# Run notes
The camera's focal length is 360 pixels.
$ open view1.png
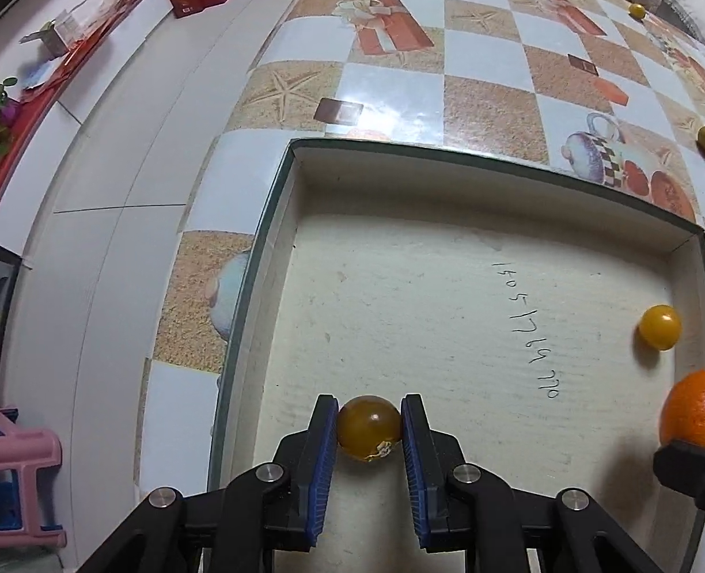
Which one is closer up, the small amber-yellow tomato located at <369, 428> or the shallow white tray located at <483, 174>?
The small amber-yellow tomato
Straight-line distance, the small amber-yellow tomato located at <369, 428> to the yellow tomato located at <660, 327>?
Around 5.4 in
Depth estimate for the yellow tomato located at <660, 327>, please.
Around 4.6 in
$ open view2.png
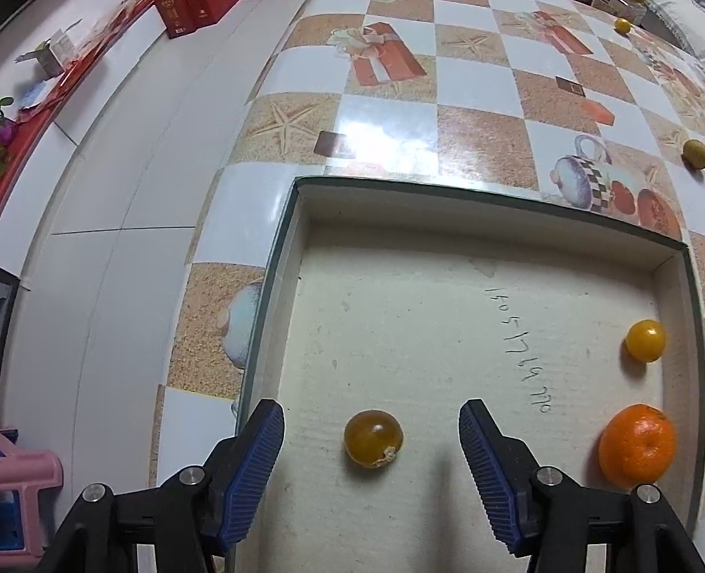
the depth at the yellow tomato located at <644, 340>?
Around 5.0 in
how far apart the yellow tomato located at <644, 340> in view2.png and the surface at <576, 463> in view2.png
Around 2.7 in
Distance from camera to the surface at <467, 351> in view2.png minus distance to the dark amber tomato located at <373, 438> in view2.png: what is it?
Around 1.1 in
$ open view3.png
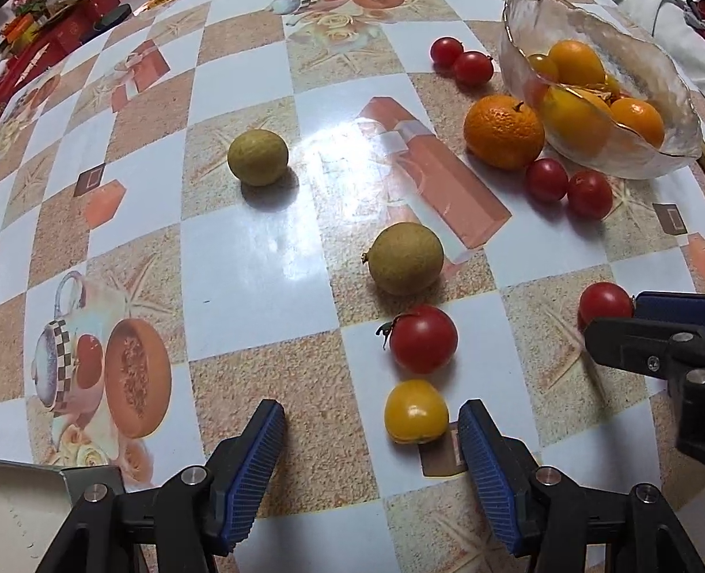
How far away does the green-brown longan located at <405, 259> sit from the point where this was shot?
Around 4.6 in
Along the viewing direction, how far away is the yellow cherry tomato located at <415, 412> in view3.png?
Around 4.2 in
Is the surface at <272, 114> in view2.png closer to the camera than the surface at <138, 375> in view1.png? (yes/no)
Yes
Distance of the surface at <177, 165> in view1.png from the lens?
Around 36.5 in
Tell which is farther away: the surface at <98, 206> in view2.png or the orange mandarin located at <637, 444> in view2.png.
The surface at <98, 206> in view2.png
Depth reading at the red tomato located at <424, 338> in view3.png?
Around 4.4 in
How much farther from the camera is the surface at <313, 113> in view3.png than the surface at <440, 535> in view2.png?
1.9 in
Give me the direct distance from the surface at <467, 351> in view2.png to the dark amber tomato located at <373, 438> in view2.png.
Around 2.3 in
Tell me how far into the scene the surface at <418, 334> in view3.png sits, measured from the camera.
Around 4.4 in
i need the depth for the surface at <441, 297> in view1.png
Around 5.8 in
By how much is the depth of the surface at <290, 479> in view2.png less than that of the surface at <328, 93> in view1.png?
2.2 in
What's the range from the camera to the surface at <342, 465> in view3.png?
Around 4.6 in
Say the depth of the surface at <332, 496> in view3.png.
Around 4.5 in
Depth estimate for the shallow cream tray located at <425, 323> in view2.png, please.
Around 6.2 in
